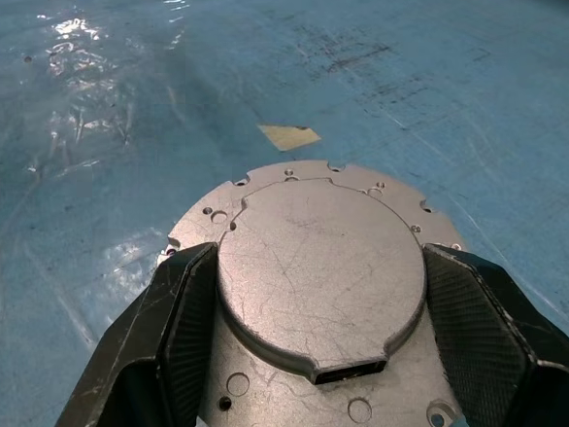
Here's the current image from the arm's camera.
Prompt: Work out how far point 167,44 is from the camera's viewpoint.
Response: Approximately 29.2 cm

Prompt: Taking depth into account, what's the distance between point 413,228 and point 270,1?
Response: Approximately 30.7 cm

Prompt: Measure how far point 500,88 and point 481,88 are from each other.
Response: Approximately 1.2 cm

Prompt: How far back from the lens is point 189,296?
Response: Approximately 7.7 cm

Prompt: Which is the closer of the two, point 401,16 or point 481,88?
Response: Point 481,88

Prompt: how far away is point 270,1 from the camera in this shot
Response: Approximately 34.5 cm

